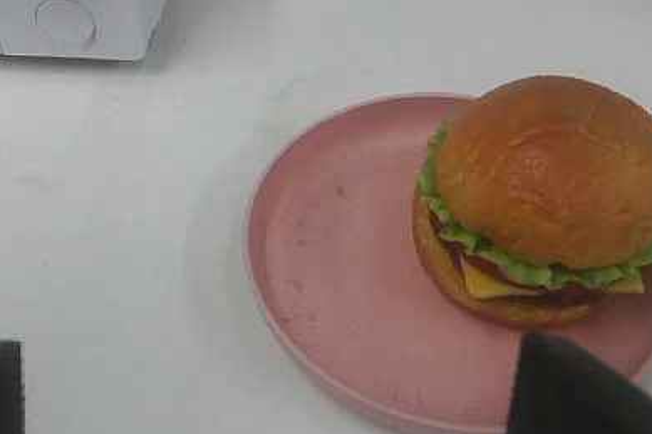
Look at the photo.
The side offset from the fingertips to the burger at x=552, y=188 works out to 12.4 cm right.
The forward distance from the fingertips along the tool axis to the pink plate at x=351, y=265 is 29.2 cm.
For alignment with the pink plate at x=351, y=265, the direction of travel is right.
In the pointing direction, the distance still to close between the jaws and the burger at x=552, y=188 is 22.4 cm.
